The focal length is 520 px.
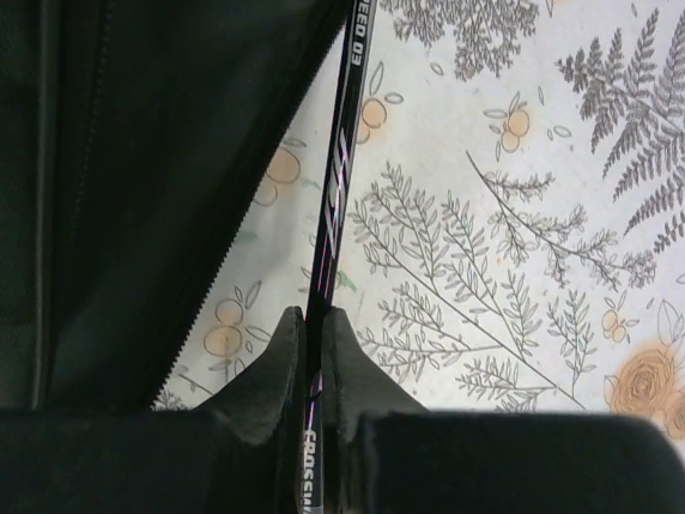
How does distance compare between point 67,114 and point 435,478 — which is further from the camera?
point 67,114

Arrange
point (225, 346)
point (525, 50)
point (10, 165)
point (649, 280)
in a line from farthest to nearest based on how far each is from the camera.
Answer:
point (649, 280)
point (525, 50)
point (225, 346)
point (10, 165)

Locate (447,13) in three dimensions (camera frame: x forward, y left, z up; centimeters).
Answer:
(17.8, -3.6, 8.3)

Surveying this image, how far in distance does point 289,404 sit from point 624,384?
9.01 inches

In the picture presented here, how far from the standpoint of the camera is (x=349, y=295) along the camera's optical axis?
0.610ft

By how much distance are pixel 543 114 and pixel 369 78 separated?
7.5 cm

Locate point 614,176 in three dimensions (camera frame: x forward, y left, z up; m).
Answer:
(0.223, -0.115, 0.034)

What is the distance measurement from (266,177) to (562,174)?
12.2 cm

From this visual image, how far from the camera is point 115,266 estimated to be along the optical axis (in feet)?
0.50

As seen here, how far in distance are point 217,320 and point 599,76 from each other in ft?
0.57

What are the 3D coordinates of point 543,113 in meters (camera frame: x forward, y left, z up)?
(0.202, -0.077, 0.055)

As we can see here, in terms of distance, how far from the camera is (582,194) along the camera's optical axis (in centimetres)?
21.9

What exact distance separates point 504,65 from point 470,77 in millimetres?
16

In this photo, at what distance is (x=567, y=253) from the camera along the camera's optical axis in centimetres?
22.2

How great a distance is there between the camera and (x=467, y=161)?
0.635 feet

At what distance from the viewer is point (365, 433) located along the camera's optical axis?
3.5 cm

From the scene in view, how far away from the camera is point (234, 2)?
0.15 m

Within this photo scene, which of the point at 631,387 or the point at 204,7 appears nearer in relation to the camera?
the point at 204,7

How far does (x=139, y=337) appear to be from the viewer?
6.29 inches

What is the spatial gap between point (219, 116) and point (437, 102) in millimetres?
77

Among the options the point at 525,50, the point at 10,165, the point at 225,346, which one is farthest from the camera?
the point at 525,50

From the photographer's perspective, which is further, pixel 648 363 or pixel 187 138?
pixel 648 363

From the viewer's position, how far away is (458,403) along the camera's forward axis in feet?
0.71
